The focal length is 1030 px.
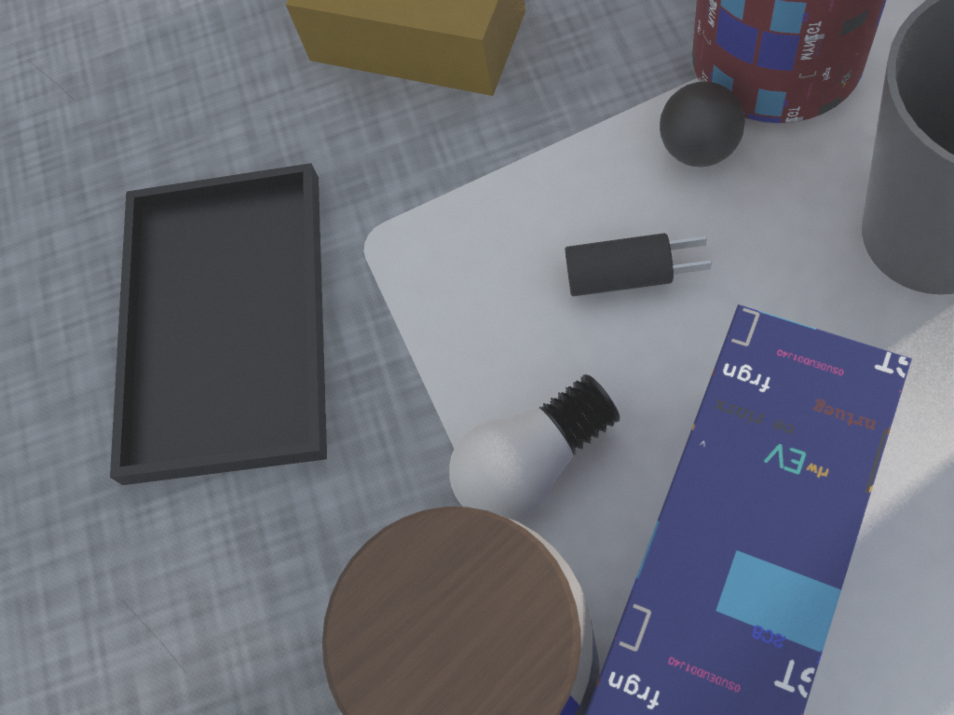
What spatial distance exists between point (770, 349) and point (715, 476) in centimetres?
5.0

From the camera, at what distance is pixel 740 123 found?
1.578 feet

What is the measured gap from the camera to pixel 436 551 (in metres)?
0.336

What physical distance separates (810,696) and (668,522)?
0.125 m

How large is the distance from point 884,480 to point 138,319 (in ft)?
1.168

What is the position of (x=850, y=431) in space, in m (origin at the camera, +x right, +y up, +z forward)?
(0.124, -0.025, 0.344)

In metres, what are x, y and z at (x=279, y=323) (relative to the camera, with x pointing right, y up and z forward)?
(-0.096, 0.017, 0.502)

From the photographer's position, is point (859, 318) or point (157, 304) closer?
point (859, 318)

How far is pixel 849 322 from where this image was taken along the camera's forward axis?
466 mm

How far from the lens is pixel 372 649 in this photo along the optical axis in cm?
32.7

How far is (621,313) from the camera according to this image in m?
0.483

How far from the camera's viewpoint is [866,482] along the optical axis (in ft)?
1.106

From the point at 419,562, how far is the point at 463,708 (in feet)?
0.156

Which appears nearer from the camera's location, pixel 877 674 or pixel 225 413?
pixel 877 674

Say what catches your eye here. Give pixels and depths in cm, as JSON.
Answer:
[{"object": "bulb", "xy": [527, 451], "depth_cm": 42.1}, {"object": "plug", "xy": [627, 263], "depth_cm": 46.9}]

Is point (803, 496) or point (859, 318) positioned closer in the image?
point (803, 496)

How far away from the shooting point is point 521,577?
0.329m

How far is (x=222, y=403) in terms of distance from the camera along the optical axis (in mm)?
489
